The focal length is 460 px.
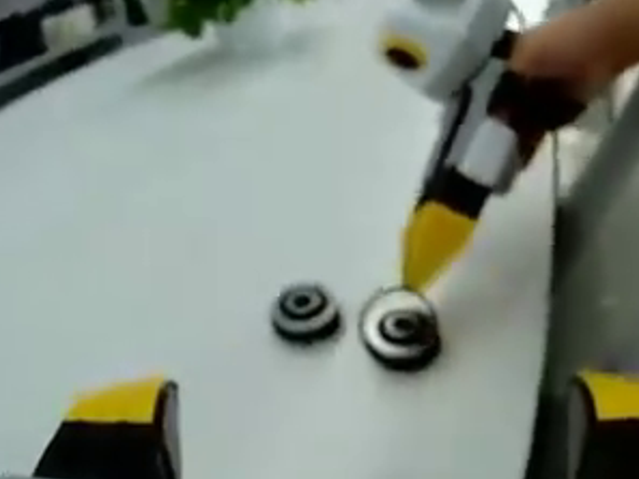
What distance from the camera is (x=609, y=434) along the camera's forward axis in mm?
76

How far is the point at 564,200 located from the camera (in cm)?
35.9

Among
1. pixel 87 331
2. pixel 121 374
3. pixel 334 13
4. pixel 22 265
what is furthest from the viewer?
pixel 334 13

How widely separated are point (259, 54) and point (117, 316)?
71.6 centimetres

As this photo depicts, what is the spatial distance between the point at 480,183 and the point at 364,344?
11.8 centimetres

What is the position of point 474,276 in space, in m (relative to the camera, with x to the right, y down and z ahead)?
(0.108, 0.028, 0.310)

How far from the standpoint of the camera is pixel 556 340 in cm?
29.0

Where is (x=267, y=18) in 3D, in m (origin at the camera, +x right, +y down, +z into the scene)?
(-0.112, -0.440, 0.840)

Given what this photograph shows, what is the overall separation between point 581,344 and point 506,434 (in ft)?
0.34

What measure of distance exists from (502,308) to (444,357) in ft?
0.18

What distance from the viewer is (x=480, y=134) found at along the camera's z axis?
212mm

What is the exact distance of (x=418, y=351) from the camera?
24.8 cm

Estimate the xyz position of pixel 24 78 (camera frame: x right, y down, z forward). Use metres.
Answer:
(-1.706, -0.831, 2.096)

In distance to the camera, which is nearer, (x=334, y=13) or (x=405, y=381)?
(x=405, y=381)

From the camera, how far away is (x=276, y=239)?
1.235 ft

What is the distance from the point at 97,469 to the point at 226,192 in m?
0.39

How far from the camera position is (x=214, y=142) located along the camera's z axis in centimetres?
55.1

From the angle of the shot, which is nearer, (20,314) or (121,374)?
(121,374)

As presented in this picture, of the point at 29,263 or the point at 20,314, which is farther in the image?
the point at 29,263

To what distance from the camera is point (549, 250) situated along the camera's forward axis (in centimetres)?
31.7

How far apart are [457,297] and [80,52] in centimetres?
281.0

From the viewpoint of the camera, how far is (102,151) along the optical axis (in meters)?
0.59

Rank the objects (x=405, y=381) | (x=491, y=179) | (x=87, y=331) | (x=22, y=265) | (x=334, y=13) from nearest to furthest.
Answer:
(x=491, y=179) < (x=405, y=381) < (x=87, y=331) < (x=22, y=265) < (x=334, y=13)
